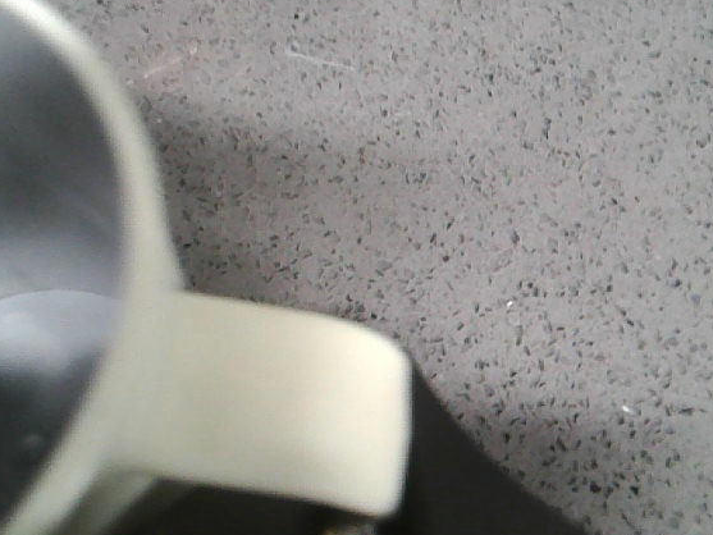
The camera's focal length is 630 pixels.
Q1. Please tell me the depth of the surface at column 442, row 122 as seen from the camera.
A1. 185 millimetres.

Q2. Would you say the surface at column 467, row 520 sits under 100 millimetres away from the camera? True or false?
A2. True.

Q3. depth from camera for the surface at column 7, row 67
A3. 86 millimetres.

